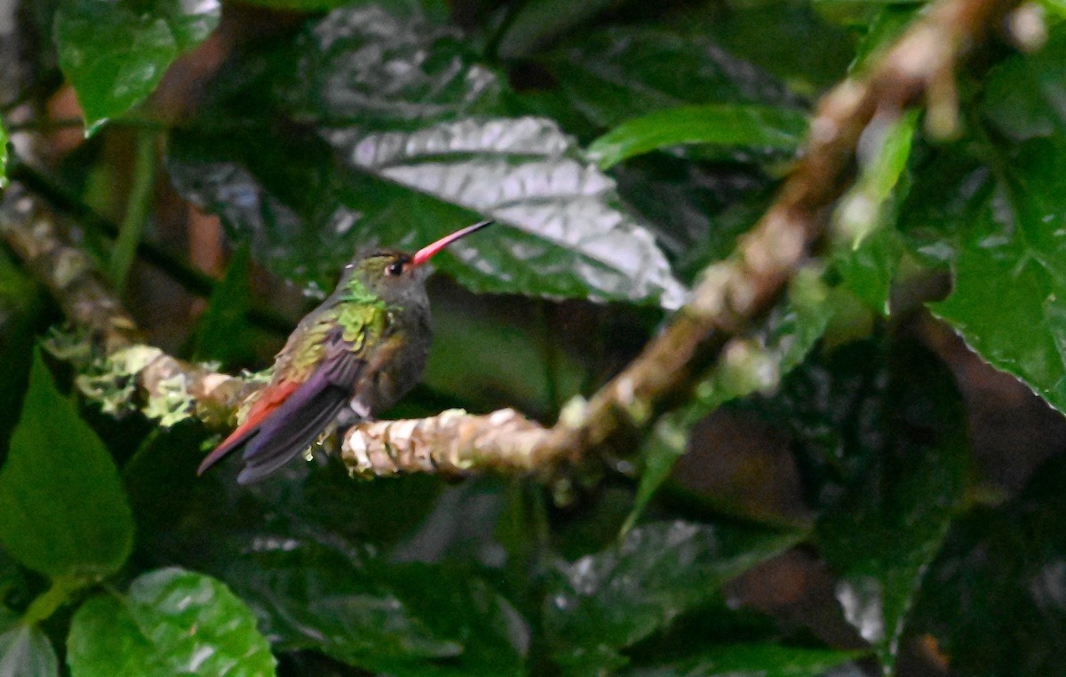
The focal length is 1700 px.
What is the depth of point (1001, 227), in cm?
40.4
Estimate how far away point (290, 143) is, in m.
0.51
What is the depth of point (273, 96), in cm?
50.5
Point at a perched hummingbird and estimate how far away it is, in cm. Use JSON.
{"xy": [341, 359], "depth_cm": 41.3}
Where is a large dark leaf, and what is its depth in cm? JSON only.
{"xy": [529, 203], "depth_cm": 45.8}
